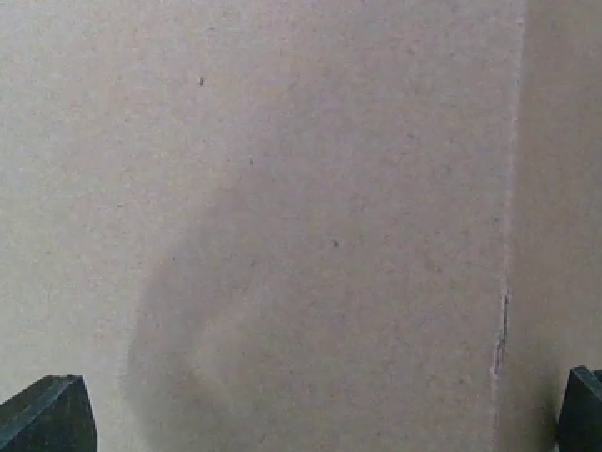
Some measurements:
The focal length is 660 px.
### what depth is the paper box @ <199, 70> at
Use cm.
The paper box @ <199, 70> sits about 11.1 centimetres away.

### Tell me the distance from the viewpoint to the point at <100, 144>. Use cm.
Somewhere near 12.4 centimetres.

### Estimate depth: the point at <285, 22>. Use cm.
It's 10.1 centimetres away.

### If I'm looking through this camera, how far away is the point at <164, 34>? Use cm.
11.5 centimetres or so.

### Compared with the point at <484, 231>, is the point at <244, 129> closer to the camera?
no

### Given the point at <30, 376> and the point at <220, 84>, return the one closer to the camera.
The point at <220, 84> is the nearer one.

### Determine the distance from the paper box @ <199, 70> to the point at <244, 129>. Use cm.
I get 1.5 centimetres.

